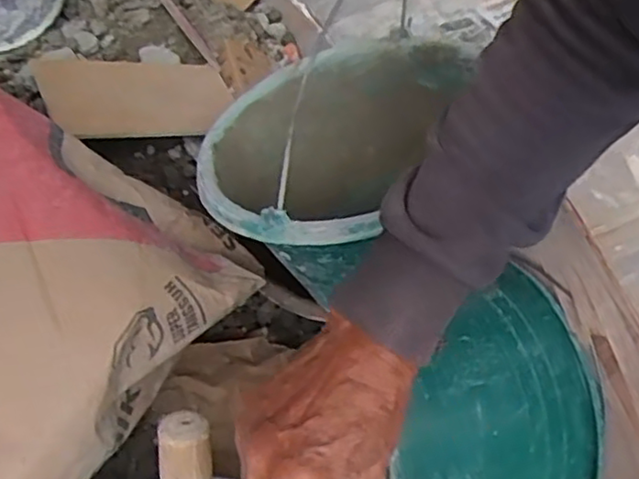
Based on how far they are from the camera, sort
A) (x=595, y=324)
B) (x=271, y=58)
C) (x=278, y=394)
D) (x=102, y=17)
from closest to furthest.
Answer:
(x=278, y=394), (x=595, y=324), (x=102, y=17), (x=271, y=58)

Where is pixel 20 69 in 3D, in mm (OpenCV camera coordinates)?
(-364, -208, 810)

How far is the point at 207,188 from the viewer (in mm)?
538

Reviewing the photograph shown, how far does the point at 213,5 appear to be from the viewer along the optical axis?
90.6 centimetres

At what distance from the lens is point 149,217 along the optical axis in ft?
1.89

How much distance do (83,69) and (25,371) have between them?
41.5 cm

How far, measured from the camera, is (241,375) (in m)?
0.68

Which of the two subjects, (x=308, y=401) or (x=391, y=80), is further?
(x=391, y=80)

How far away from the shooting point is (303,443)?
317 millimetres

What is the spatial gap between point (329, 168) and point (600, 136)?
37.3 cm

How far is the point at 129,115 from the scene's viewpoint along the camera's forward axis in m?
0.74

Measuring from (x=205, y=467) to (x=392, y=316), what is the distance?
18.8 centimetres

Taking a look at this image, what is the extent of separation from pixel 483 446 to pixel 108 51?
61.5 cm

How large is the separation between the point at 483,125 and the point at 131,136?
1.676 ft

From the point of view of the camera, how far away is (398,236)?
0.34m

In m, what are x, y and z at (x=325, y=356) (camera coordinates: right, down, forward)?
(0.003, 0.061, 0.348)

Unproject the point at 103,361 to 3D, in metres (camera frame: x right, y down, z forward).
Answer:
(-0.149, 0.084, 0.460)

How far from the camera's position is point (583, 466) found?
0.58 meters

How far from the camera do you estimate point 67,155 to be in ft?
1.74

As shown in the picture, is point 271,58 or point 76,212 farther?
point 271,58

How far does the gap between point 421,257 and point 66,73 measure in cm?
55.2

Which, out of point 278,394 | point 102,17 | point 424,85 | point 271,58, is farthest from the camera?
point 271,58

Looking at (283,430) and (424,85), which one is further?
(424,85)
